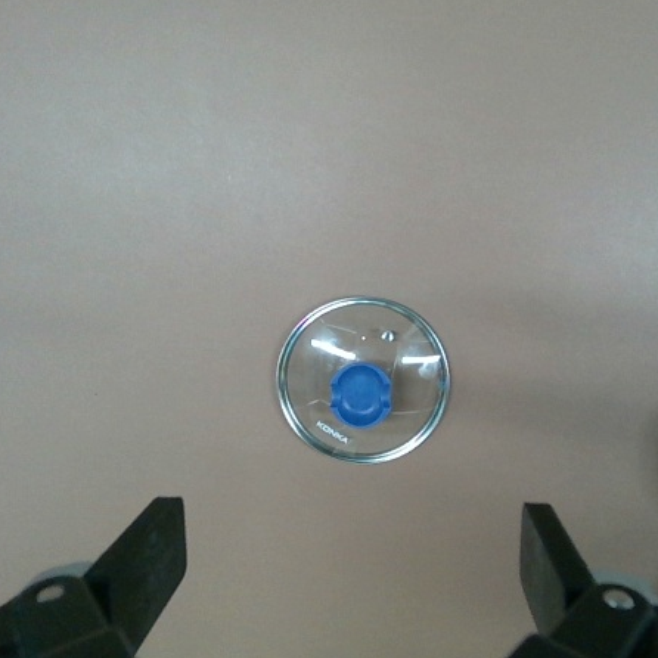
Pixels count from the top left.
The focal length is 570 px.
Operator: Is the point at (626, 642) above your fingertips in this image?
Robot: No.
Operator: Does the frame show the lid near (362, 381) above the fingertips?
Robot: Yes.
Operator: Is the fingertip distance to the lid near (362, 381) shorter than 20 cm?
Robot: No.
